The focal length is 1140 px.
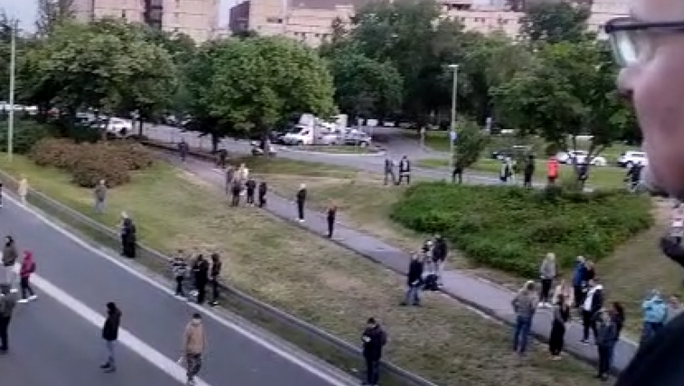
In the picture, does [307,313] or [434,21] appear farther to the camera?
[434,21]

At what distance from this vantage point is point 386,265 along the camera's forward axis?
28781 millimetres

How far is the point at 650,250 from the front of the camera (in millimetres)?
28736

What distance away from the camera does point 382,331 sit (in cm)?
1869

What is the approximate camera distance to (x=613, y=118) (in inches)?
1290

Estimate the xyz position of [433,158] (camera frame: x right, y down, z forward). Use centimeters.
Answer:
(438, -164, 5432)

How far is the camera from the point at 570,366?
64.9ft

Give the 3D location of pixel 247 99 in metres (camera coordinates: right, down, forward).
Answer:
(-3.95, -3.90, 47.71)

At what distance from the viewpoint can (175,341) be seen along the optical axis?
813 inches

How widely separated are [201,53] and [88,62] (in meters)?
6.50

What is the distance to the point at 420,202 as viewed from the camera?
35.0m

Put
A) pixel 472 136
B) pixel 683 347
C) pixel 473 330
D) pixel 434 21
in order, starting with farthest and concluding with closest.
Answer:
pixel 434 21 → pixel 472 136 → pixel 473 330 → pixel 683 347

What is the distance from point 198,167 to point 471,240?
59.2ft

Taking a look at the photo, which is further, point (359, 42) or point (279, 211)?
point (359, 42)

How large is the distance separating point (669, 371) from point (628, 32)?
56cm

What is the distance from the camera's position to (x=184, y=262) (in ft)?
79.8

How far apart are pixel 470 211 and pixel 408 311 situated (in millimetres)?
9677

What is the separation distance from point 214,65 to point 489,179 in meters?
14.0

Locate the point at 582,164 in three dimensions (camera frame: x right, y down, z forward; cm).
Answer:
(761, -92, 3604)

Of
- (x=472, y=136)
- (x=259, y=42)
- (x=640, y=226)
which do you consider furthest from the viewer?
(x=259, y=42)

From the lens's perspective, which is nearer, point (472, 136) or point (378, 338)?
point (378, 338)

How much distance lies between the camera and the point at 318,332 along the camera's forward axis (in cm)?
2096

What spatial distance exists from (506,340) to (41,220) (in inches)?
656
